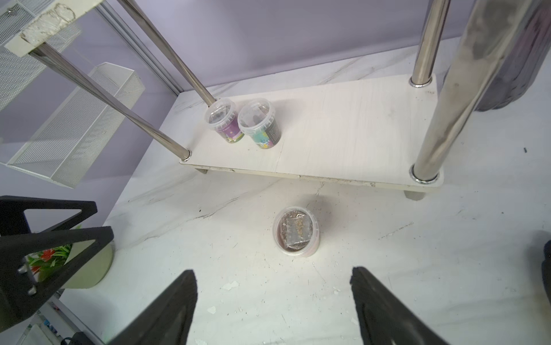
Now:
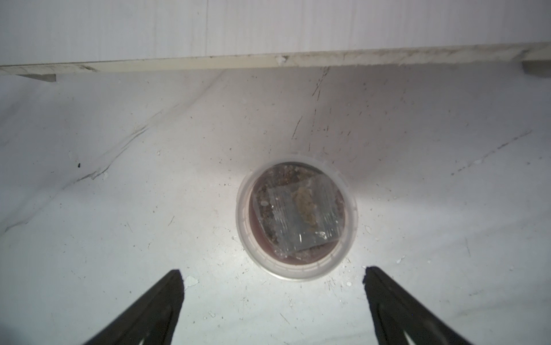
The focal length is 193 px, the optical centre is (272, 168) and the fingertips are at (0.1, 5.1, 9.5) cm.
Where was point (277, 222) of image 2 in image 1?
[287, 232]
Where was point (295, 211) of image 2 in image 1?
[295, 228]
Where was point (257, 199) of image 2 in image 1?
[282, 222]
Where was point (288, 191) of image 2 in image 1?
[294, 220]
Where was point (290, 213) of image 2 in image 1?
[293, 228]
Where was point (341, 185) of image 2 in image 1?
[313, 220]
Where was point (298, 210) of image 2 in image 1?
[296, 227]
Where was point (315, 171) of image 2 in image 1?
[305, 214]
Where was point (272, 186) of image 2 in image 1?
[288, 217]
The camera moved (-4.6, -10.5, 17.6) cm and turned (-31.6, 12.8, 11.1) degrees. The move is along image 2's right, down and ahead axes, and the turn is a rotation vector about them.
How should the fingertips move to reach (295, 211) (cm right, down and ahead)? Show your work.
In image 1: (295, 228)
Lens distortion: small, but non-square pixels can throw off triangulation
Depth by eye ≈ 11.3 cm
Right of the camera ≈ 1.4 cm
Down from the camera ≈ 2.3 cm
Offset = (right, down, depth) - fingertips = (1.4, 2.3, 11.3) - (0.1, 5.1, 9.5) = (1.3, -2.8, 1.8) cm
Between the fingers? no
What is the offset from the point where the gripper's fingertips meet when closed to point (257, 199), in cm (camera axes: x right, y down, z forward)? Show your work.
In image 1: (282, 222)
Lens distortion: small, but non-square pixels can throw off triangulation
Depth by eye ≈ 11.6 cm
Right of the camera ≈ -0.9 cm
Down from the camera ≈ 1.7 cm
Offset = (right, down, depth) - fingertips = (-0.9, 1.7, 11.6) - (0.1, 5.1, 9.5) = (-1.0, -3.4, 2.1) cm
Between the fingers? no
